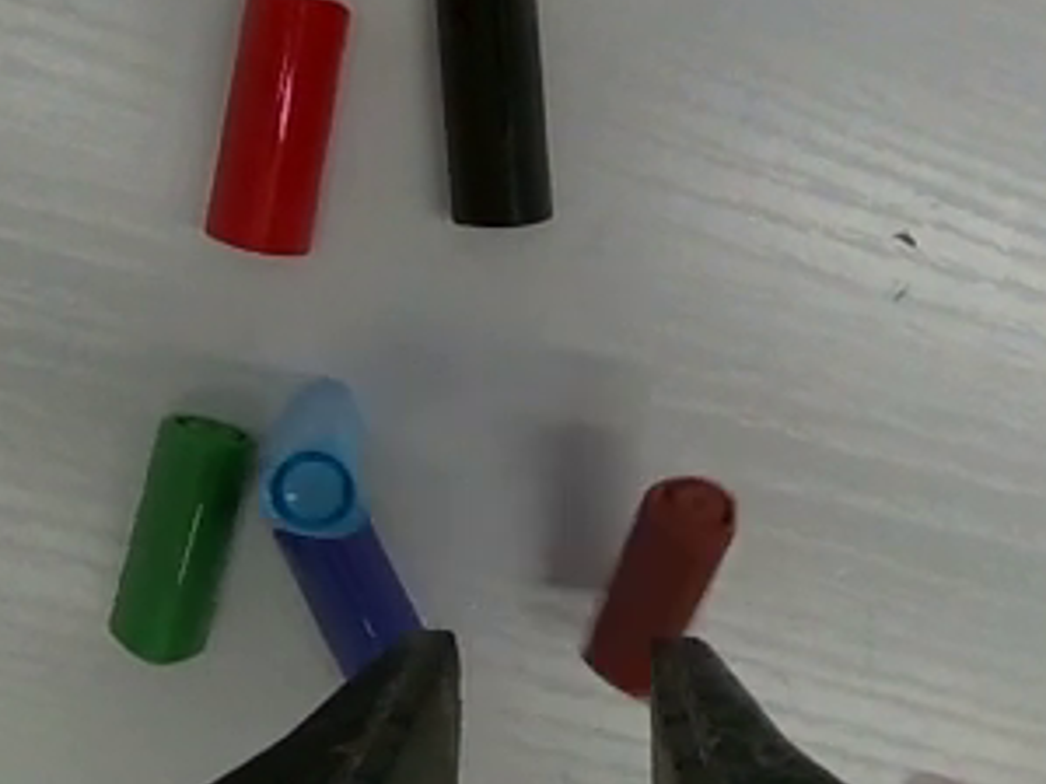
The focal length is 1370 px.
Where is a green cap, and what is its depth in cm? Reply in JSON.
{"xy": [183, 540], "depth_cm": 17.1}
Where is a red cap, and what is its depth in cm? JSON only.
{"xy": [278, 117], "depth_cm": 15.9}
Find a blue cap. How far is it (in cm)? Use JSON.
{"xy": [337, 551], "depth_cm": 17.8}
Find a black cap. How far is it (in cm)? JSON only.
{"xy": [488, 89], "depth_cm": 16.3}
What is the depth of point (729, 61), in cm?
17.4
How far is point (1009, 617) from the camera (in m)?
0.208
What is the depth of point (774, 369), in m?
0.188
